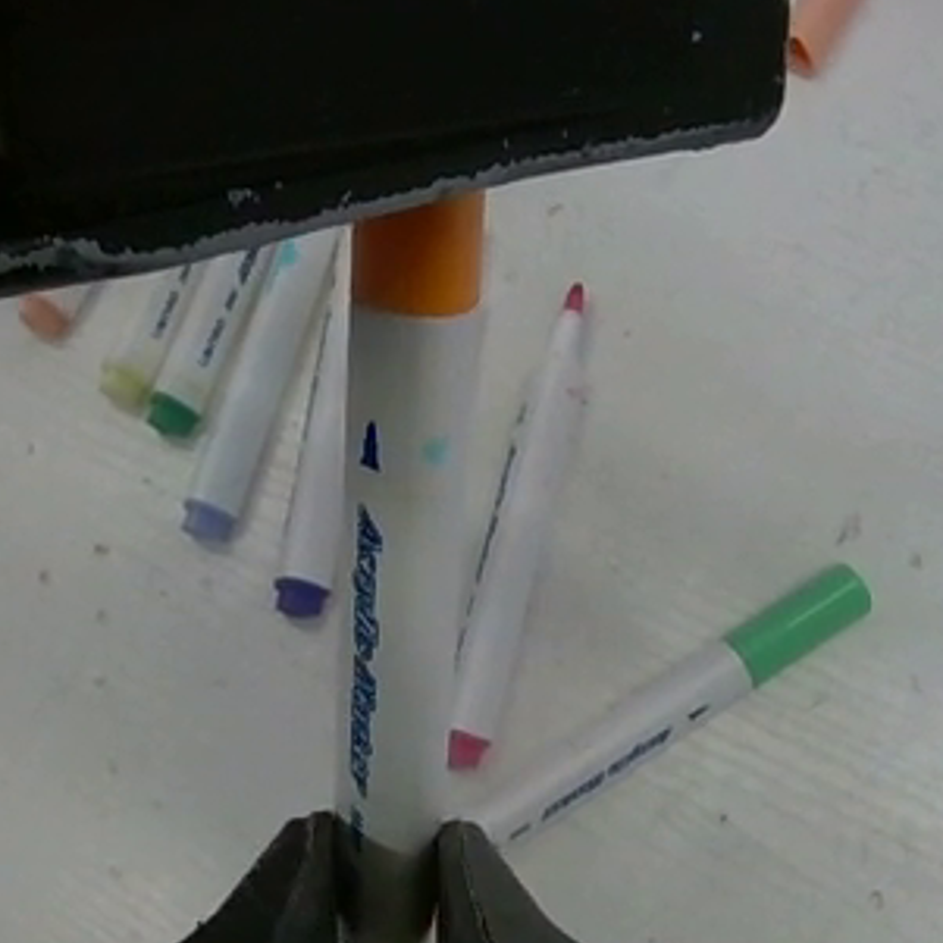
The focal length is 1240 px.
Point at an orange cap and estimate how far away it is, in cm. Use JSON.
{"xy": [415, 255], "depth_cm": 11.0}
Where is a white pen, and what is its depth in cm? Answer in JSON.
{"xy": [552, 405], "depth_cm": 27.4}
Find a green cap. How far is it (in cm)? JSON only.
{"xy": [825, 606], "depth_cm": 25.5}
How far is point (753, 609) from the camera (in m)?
0.266
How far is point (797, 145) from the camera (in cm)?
28.2
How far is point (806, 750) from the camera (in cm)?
25.9
